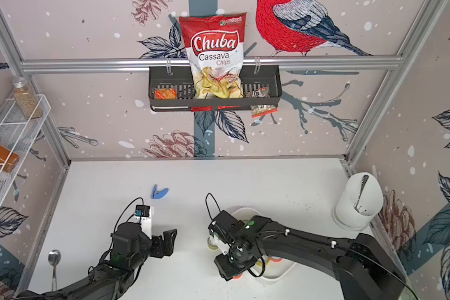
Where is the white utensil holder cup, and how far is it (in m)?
(360, 202), 0.976 m
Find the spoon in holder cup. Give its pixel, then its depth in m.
(364, 181), 0.964 m
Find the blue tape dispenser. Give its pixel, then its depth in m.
(157, 194), 1.092 m
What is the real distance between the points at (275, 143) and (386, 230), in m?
0.508
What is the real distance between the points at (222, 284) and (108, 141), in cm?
71.9
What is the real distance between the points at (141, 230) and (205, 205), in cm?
16.8
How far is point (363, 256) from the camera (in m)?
0.484
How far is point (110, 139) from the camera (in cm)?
120.6
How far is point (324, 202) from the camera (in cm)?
110.1
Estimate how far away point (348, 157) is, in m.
1.249
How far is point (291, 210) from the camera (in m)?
1.080
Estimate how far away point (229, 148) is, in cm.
124.5
